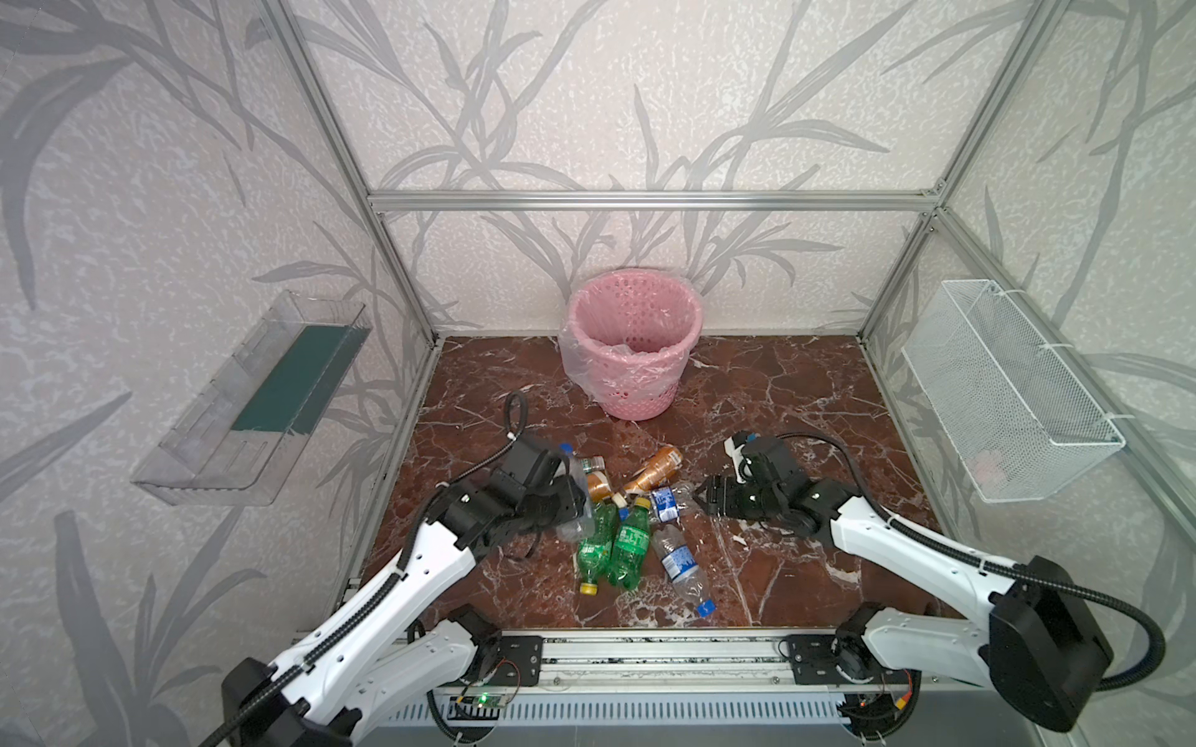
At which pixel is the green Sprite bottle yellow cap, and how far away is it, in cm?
(632, 536), 82.4 cm
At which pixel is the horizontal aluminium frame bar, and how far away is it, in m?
(376, 201), 0.963 m
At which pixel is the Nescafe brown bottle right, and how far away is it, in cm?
(660, 467), 92.9 cm
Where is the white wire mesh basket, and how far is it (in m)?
(1017, 435), 0.782 m
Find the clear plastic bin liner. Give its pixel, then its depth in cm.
(628, 335), 111.8 cm
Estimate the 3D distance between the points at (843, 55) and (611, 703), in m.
1.142
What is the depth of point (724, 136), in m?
0.900
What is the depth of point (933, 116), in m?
0.871
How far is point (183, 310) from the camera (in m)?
0.589
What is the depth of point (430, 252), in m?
1.085
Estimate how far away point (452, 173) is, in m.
0.948
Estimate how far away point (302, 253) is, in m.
0.805
